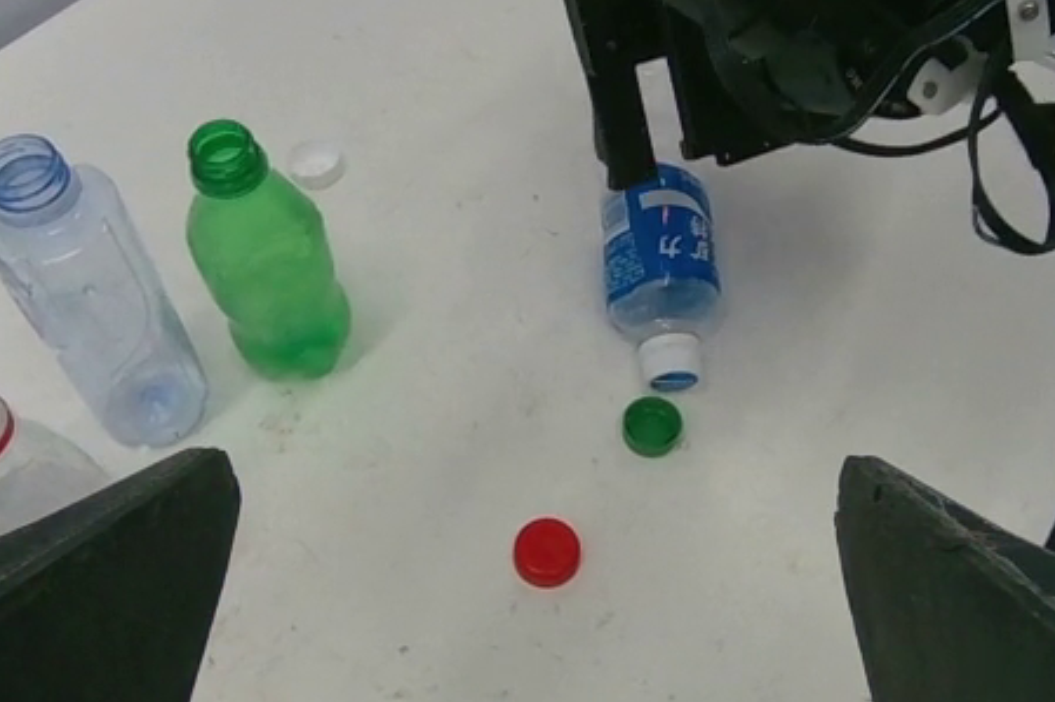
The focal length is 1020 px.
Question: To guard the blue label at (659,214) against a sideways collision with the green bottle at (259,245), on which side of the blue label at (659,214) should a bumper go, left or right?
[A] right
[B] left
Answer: [B] left

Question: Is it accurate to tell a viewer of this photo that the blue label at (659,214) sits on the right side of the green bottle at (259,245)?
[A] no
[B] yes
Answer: [B] yes

